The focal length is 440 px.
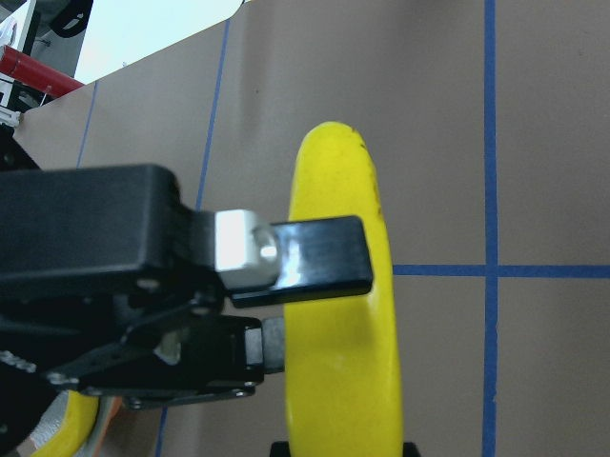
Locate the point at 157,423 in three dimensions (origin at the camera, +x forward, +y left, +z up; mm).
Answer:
(574, 193, -257)

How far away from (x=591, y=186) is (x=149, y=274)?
0.365 metres

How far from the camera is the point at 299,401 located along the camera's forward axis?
0.127 meters

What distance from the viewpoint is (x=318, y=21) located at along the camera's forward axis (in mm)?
572

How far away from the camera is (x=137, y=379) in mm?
152

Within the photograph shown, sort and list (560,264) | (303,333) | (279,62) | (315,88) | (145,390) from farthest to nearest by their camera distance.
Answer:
(279,62) → (315,88) → (560,264) → (145,390) → (303,333)

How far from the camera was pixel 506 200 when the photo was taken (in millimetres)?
380

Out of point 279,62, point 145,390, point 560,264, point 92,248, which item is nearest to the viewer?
point 92,248

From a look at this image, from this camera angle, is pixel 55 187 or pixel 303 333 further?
pixel 303 333

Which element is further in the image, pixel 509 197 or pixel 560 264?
pixel 509 197

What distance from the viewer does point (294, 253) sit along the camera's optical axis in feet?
0.360

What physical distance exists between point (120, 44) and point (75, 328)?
4.059 ft

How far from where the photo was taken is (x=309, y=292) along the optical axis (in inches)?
4.21

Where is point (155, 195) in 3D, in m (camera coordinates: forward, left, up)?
(0.094, 0.032, 0.007)

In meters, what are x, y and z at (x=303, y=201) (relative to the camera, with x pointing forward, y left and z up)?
(0.145, 0.001, 0.009)

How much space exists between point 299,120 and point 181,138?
0.240 metres

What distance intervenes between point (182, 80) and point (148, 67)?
129 mm

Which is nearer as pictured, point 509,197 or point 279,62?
point 509,197

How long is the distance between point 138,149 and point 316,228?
73.1 cm

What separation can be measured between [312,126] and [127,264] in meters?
0.471

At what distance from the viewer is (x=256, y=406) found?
1.596 ft

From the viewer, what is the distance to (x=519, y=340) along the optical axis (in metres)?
0.349

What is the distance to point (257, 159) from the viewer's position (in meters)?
0.580
